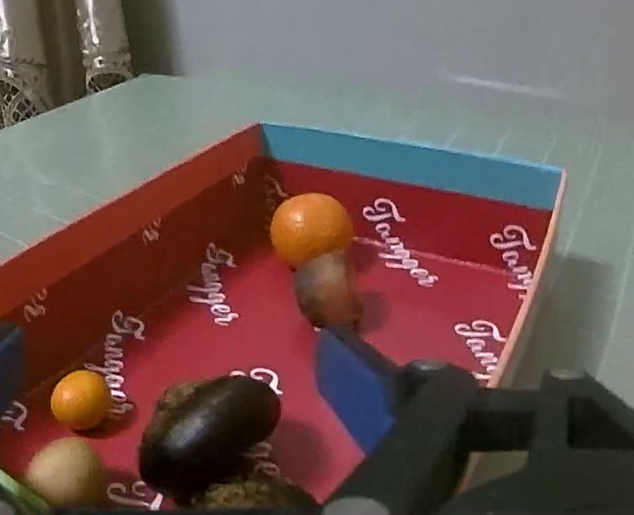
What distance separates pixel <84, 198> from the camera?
roughly 39.3 cm
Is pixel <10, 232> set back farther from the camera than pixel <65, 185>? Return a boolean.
false
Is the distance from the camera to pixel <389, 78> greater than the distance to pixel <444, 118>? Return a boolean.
true
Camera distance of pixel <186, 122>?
roughly 52.4 cm
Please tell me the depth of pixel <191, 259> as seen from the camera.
roughly 30.4 cm
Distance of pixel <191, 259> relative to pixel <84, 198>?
roughly 13.3 cm
